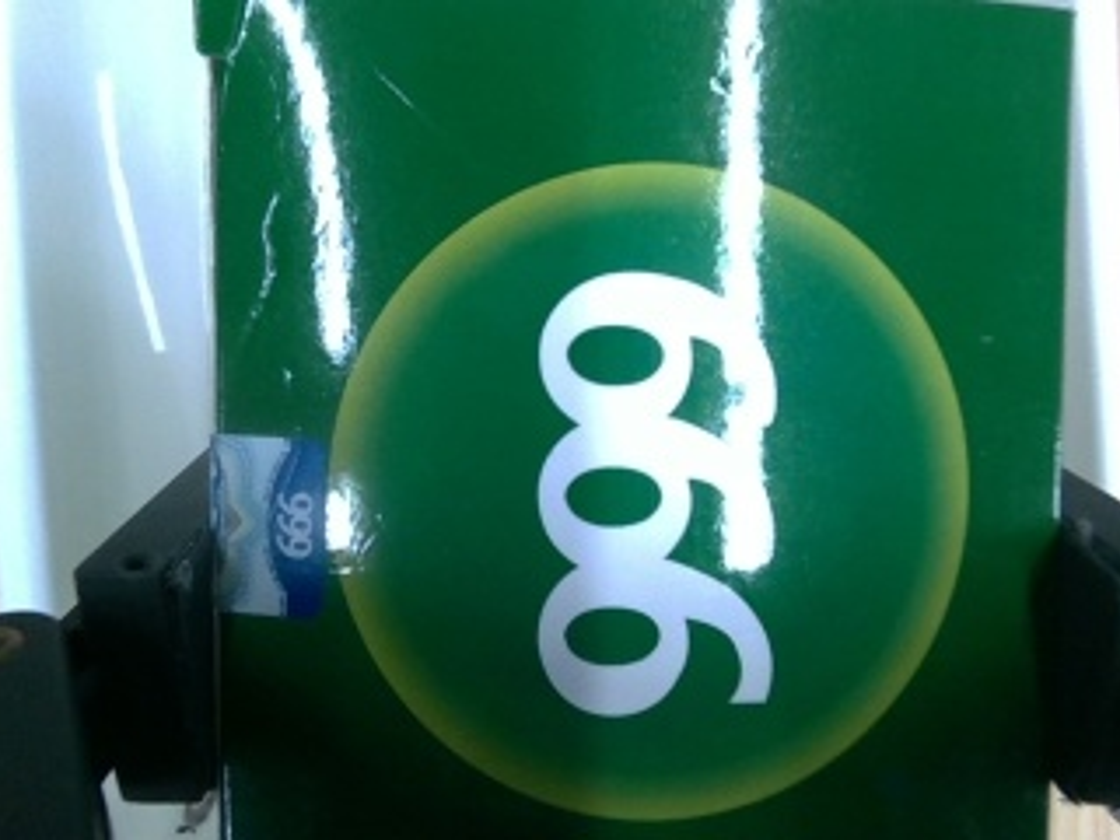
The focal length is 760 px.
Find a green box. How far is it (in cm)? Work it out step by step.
Position in the image: (642, 246)
Endpoints: (218, 420), (1055, 420)
Apparent span = 1055 - 218 = 837 px
True span ~ 7.8 cm
Depth = focal length * true span / apparent span = 760 * 7.8 / 837 = 7.1 cm
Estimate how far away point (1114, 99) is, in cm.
27.5
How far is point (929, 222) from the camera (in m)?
0.070
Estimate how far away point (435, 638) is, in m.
0.071
